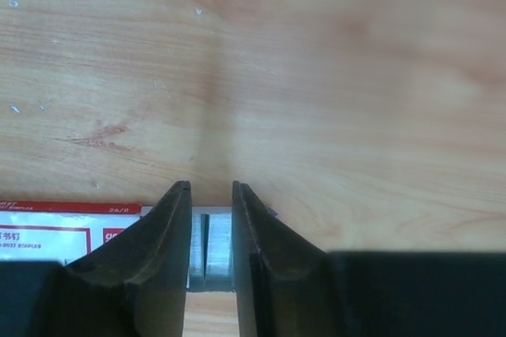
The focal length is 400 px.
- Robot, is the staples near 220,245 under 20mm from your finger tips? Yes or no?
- No.
